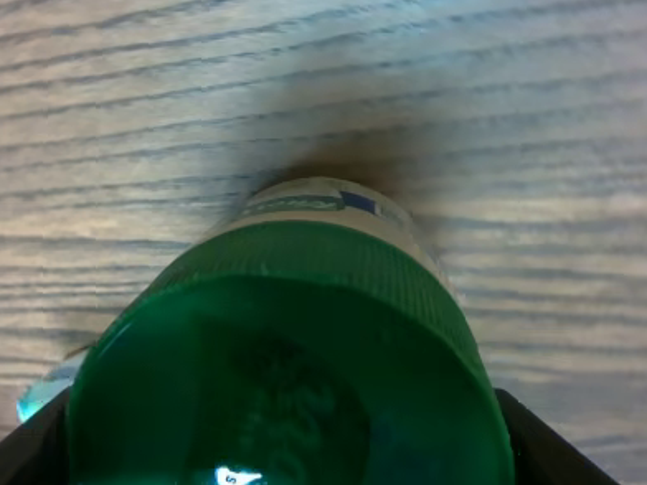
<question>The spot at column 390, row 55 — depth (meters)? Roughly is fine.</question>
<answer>0.14</answer>
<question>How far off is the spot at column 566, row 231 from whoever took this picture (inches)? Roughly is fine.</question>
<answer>6</answer>
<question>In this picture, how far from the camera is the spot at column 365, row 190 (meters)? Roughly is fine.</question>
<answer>0.14</answer>
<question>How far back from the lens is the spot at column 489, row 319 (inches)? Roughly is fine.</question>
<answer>6</answer>
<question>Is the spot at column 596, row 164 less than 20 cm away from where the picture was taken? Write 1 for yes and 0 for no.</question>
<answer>1</answer>
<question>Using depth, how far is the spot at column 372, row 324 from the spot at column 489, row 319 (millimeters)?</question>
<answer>99</answer>
